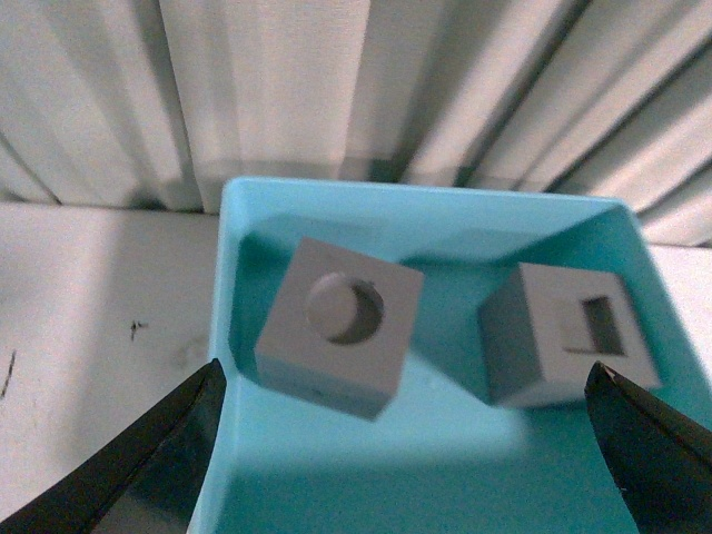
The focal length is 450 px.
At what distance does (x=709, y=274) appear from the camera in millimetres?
483

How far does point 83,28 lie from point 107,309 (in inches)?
7.97

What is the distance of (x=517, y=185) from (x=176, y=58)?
267 millimetres

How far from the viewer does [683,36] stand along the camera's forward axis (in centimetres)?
24.9

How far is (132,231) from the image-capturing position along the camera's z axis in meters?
0.385

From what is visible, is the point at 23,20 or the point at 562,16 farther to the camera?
the point at 562,16

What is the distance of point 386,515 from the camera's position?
30.2 centimetres

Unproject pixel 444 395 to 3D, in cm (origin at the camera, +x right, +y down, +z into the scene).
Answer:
(7.2, 9.9, 35.8)

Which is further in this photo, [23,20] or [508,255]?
[508,255]

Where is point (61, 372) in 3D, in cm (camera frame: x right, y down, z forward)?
(-21.3, 7.2, 31.9)

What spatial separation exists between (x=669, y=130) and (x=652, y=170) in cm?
5.9

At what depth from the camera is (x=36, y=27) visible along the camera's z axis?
229 millimetres

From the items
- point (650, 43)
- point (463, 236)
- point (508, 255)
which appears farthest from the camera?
point (508, 255)

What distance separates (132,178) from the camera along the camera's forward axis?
13.88 inches

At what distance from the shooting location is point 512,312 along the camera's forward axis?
1.114 ft

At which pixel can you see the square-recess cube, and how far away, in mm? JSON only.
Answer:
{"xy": [567, 335], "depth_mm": 318}

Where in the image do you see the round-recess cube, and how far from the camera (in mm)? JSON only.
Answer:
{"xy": [342, 325], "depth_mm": 288}

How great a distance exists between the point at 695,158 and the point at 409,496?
35.0 cm

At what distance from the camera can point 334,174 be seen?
1.158 feet
